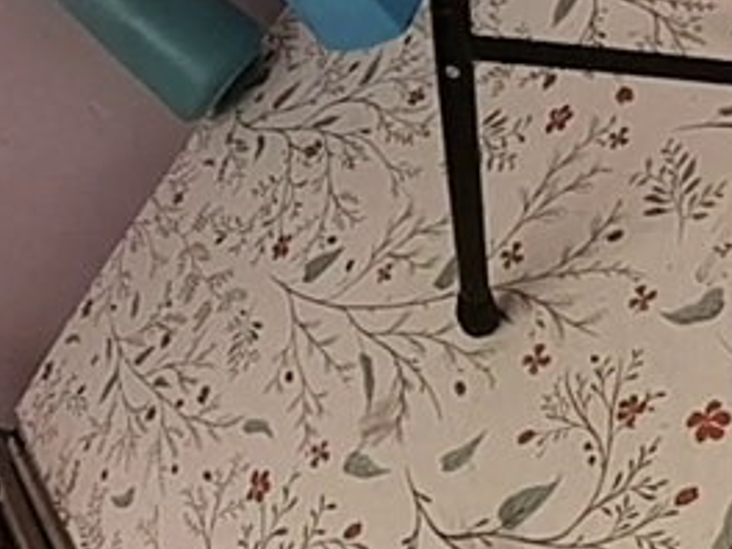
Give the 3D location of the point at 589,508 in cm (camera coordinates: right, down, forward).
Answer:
(8.3, 9.1, 34.9)

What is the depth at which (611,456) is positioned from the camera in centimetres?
35.4

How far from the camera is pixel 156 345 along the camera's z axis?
0.653 meters

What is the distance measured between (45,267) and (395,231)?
0.433 metres

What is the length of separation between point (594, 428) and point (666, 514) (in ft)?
0.171

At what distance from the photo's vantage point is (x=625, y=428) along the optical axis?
13.99 inches

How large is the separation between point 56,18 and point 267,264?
339 mm

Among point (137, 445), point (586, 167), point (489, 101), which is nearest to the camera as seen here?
point (586, 167)

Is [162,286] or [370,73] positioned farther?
[162,286]

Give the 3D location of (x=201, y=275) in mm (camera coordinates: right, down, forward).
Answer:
(-115, 2, 655)

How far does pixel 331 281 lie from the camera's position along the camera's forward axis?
542 mm

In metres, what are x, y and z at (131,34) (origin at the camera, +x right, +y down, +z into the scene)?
(-0.185, -0.179, 0.703)

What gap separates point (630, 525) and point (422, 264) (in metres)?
0.199

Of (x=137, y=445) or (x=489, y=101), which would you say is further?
(x=137, y=445)

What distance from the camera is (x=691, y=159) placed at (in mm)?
394

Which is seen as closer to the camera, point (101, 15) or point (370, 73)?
point (370, 73)

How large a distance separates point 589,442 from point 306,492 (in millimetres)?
164

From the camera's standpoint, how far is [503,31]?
54.5 centimetres

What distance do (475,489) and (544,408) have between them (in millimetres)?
46

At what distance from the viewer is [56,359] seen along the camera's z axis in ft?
2.513

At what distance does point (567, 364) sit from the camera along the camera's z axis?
39.1 centimetres

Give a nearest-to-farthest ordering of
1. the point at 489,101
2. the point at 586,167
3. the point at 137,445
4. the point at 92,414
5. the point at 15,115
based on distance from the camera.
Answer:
the point at 586,167 < the point at 489,101 < the point at 137,445 < the point at 92,414 < the point at 15,115

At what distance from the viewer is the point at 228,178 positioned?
0.703 meters
